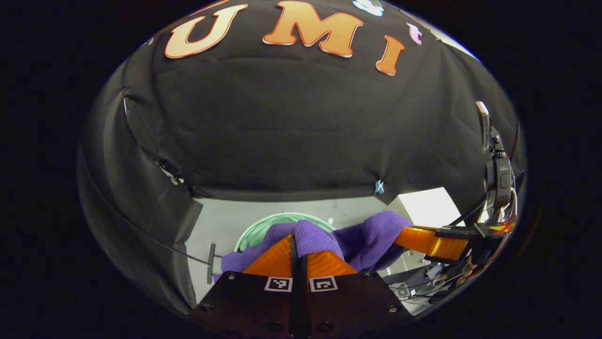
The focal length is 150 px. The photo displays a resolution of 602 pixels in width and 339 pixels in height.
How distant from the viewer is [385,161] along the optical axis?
1.054 meters

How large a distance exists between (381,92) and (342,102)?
251 millimetres

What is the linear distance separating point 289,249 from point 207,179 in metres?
0.933

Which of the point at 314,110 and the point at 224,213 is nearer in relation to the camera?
the point at 314,110

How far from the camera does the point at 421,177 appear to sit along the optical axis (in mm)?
1299

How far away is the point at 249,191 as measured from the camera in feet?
3.318

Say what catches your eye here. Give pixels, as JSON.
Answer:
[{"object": "purple garment", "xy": [371, 237]}]

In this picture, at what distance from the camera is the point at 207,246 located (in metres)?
0.702

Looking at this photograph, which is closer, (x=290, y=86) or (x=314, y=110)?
(x=290, y=86)

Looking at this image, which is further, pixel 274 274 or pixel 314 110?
pixel 314 110

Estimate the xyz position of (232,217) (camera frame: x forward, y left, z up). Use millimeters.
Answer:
(919, 475, -358)

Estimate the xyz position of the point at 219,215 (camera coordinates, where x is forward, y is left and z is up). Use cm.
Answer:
(90.1, 57.0, -34.7)

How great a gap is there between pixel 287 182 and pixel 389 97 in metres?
0.898

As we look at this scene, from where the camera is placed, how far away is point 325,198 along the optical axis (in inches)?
48.32

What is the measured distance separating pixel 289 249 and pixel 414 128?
3.944 ft

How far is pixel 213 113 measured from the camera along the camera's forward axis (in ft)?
1.783

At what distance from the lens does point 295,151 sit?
32.14 inches

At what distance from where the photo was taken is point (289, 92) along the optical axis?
55.5 centimetres
